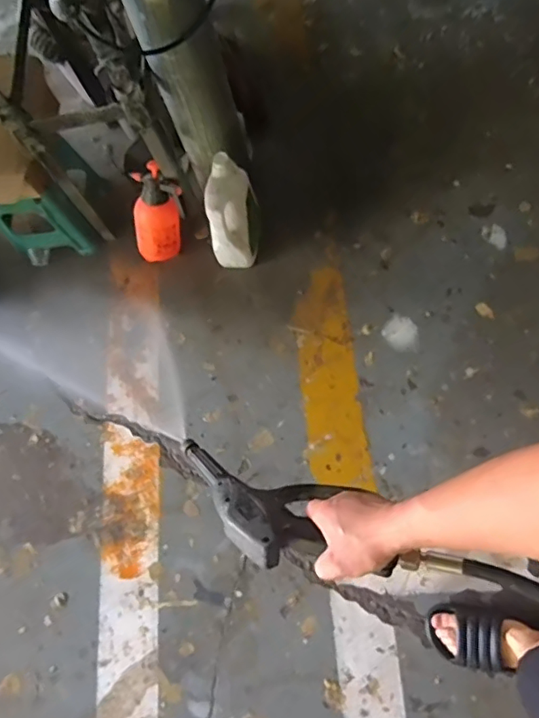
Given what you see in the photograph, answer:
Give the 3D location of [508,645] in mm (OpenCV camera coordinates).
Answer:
(494, 591, 1130)

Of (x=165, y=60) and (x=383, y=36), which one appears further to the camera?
(x=383, y=36)

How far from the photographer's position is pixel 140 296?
5.269 feet

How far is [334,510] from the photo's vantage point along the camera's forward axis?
0.572 meters

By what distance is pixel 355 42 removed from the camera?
181.0 cm

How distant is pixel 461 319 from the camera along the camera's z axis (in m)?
1.460

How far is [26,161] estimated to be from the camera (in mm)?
1328

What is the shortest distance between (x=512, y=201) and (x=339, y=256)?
54.5 centimetres

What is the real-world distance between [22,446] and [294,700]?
0.948 m

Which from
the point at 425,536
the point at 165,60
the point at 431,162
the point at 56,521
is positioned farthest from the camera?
the point at 431,162

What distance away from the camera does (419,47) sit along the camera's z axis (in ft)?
5.865

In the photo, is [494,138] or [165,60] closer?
[165,60]

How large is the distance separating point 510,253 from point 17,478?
147.8 cm

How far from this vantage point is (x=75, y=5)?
95.5 cm

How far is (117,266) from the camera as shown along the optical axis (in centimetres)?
166.5

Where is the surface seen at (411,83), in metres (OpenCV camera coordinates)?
(0.430, -0.834, 1.653)

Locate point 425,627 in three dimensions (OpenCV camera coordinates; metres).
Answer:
(0.349, 0.598, 1.218)

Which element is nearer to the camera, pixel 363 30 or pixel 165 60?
pixel 165 60

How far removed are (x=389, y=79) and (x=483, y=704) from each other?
1.645m

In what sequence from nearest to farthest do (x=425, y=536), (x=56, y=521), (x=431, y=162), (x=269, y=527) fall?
(x=425, y=536) < (x=269, y=527) < (x=56, y=521) < (x=431, y=162)

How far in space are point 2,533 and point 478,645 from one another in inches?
46.51

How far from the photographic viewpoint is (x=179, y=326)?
1.546m

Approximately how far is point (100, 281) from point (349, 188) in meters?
0.796
